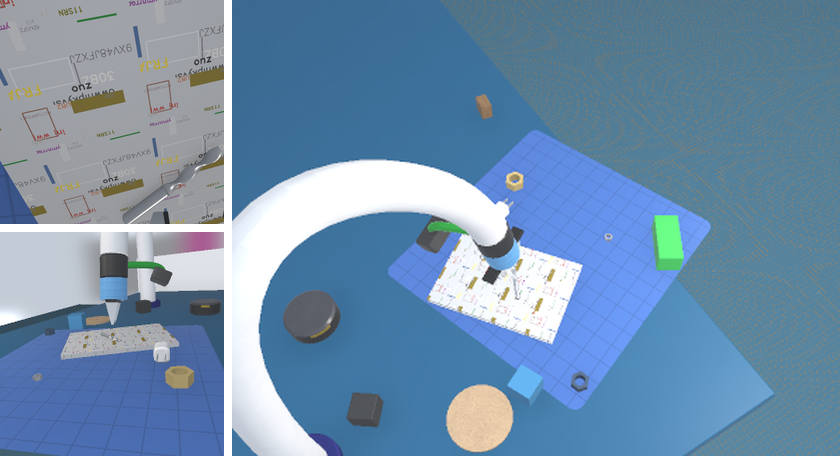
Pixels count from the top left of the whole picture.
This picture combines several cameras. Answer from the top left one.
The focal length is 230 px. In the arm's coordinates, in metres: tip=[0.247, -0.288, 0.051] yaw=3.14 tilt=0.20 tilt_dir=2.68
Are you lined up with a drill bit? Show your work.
Drill bit: at (170, 187)
Where the gripper would land: (174, 169)
Error right in the image: about -0.005 m
Error up in the image: about -0.008 m
Image right, in the arm's axes = (cos(yaw), sin(yaw)) = (cos(3.14), sin(3.14)) = (-1.000, 0.002)
Image up, in the arm's axes = (-sin(yaw), cos(yaw)) = (-0.002, -1.000)
Move = error right * image right + error up * image up = -0.005 * (-1.000, 0.002) + (-0.008) * (-0.002, -1.000) = (0.005, 0.008) m
Goal = tip + move = (0.247, -0.288) + (0.005, 0.008) = (0.252, -0.280) m
Length of the move = sqrt(0.005^2 + 0.008^2) = 0.009 m
Lined up (within 0.02 m)? 0.009 < 0.02, so yes
